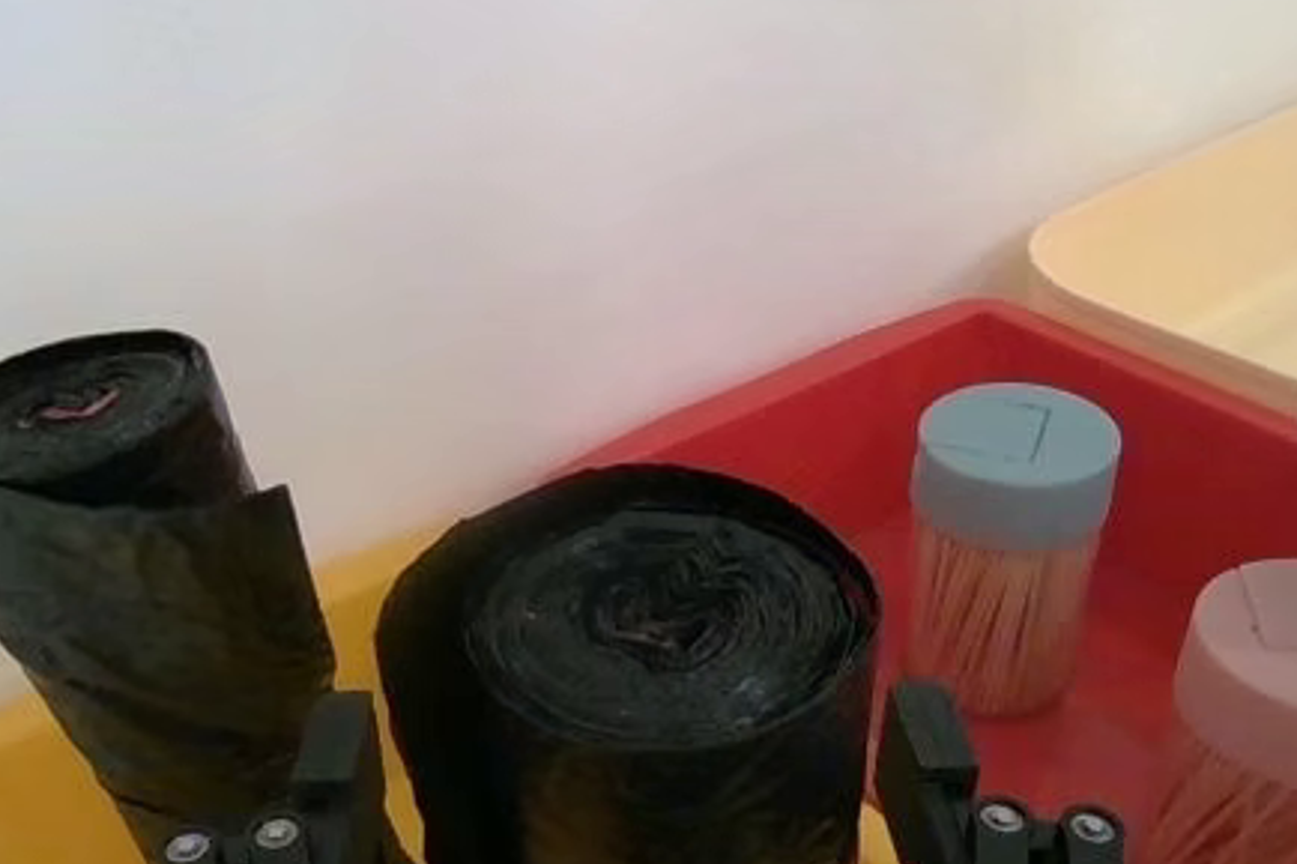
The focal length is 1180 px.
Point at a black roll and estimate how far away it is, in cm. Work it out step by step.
Pixel: (629, 659)
Edge pixels: (394, 727), (869, 719)
Apparent span = √((869 - 394)² + (727 - 719)²) = 475 px
Actual span ≈ 5.4 cm
Depth = focal length · actual span / apparent span = 1180 · 5.4 / 475 = 13.4 cm
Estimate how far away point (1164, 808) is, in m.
0.265
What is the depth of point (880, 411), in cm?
38.5
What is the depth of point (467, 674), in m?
0.124
